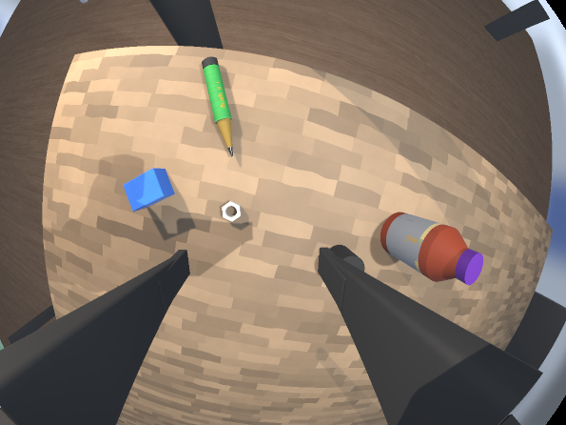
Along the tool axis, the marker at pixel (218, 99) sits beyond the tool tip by 10.6 cm.
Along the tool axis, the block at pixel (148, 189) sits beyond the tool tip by 9.0 cm.
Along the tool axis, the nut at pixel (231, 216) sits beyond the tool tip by 11.6 cm.
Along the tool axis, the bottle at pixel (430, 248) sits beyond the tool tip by 2.9 cm.
